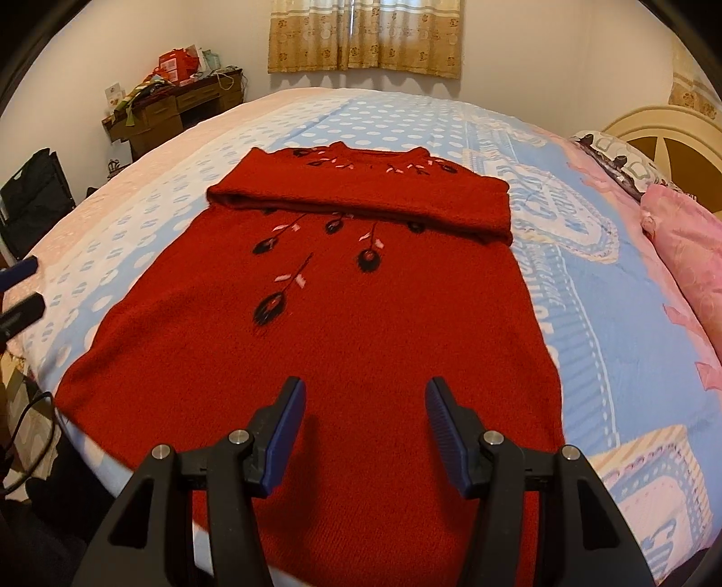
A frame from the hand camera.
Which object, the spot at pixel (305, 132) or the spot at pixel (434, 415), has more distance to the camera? the spot at pixel (305, 132)
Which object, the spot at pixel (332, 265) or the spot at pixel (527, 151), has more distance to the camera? the spot at pixel (527, 151)
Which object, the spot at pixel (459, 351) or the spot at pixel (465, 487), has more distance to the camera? the spot at pixel (459, 351)
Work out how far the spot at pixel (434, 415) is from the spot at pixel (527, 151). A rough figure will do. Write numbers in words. seven hundred fifty-eight millimetres
